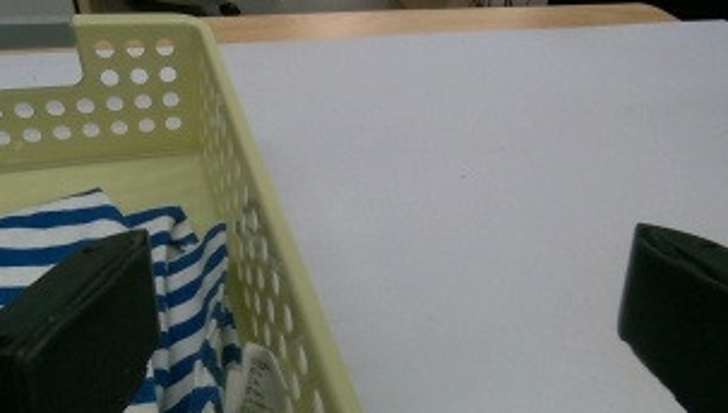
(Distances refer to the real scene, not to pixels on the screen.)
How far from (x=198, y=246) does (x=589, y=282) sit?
0.210 metres

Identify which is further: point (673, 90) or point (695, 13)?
point (695, 13)

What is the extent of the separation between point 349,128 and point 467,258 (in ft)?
0.426

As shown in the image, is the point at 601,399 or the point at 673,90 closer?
the point at 601,399

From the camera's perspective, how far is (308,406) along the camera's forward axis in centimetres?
15.4

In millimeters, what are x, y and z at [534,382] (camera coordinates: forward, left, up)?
(240, -77, -81)

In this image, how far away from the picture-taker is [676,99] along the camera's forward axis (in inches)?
18.48

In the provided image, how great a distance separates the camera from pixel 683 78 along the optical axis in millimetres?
504

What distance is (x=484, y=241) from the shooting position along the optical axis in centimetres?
30.3

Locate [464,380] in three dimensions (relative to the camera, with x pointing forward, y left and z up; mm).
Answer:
(235, -45, -79)

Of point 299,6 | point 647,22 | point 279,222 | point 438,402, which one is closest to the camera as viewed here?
point 279,222

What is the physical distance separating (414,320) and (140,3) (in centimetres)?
184.6

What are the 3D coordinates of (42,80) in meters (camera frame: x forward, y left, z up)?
(0.350, 0.224, 0.088)

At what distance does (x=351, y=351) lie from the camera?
0.237 m

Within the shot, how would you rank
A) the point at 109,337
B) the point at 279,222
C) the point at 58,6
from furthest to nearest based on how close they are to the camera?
the point at 58,6 → the point at 279,222 → the point at 109,337

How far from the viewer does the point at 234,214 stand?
0.228 m

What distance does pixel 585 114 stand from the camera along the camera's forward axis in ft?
1.403

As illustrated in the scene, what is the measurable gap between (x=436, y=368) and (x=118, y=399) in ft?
0.598

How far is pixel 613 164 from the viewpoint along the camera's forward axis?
381 mm

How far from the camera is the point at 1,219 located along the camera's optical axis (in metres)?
0.220

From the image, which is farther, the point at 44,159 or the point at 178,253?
the point at 44,159

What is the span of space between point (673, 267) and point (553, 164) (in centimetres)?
30.2

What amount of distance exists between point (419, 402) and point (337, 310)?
0.057 meters
